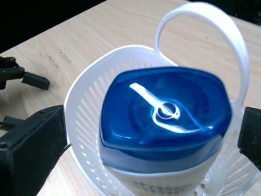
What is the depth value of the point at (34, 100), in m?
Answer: approximately 0.310 m
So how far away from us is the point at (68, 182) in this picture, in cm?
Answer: approximately 21.5 cm
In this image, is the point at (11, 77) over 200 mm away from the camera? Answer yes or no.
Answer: yes
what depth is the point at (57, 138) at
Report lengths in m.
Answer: approximately 0.078 m
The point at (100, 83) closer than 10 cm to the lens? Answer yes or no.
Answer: no
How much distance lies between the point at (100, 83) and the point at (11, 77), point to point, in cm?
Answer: approximately 18.0 cm
